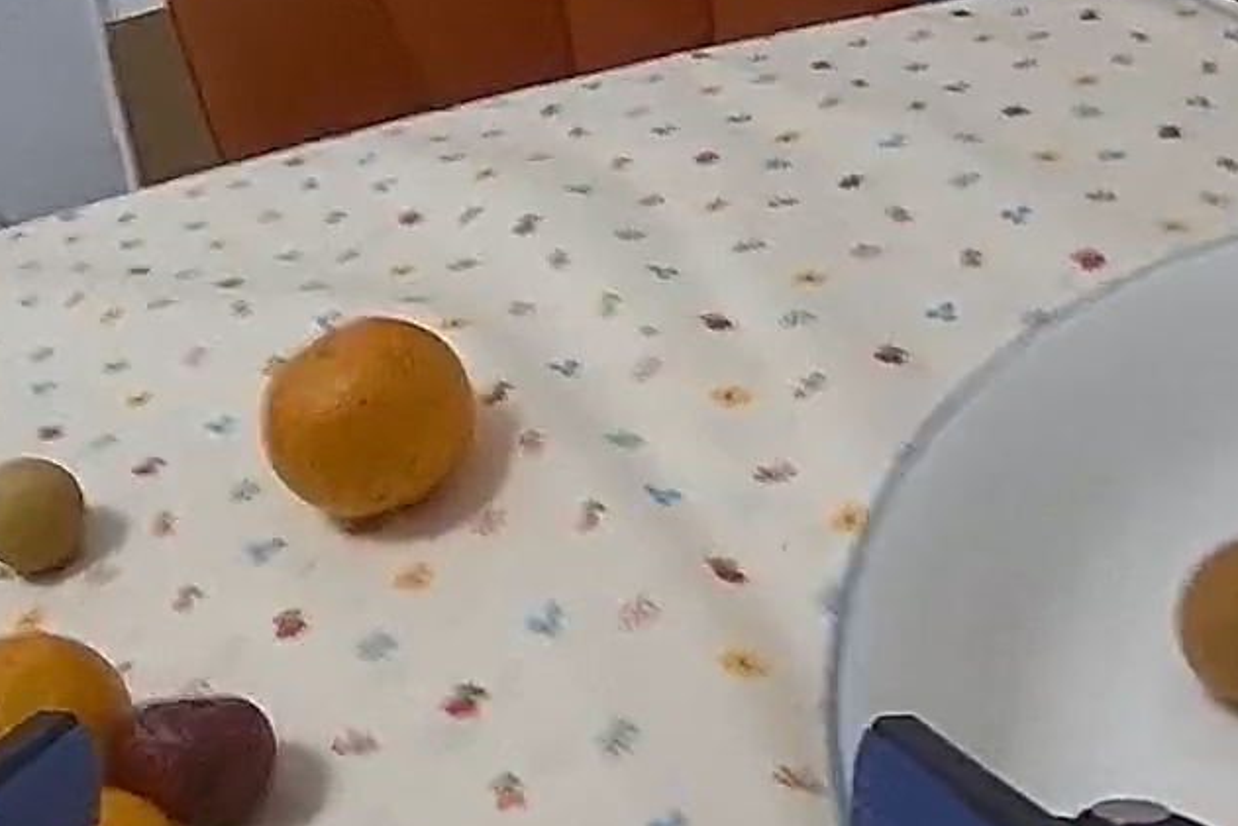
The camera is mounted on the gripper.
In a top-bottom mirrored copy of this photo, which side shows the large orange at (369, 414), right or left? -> Left.
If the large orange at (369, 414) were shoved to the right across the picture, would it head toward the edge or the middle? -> The middle.
